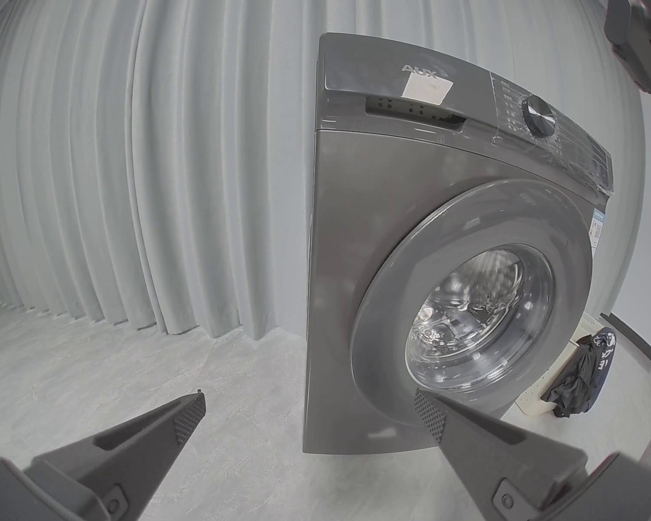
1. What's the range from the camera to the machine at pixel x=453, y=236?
24.8 centimeters
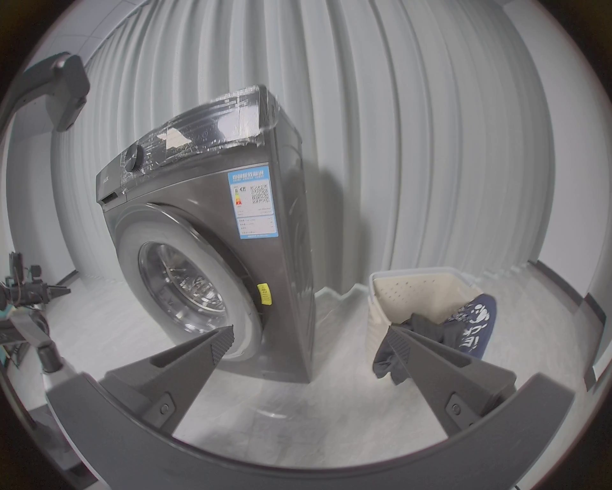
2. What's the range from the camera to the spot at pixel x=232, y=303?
28.9 centimeters
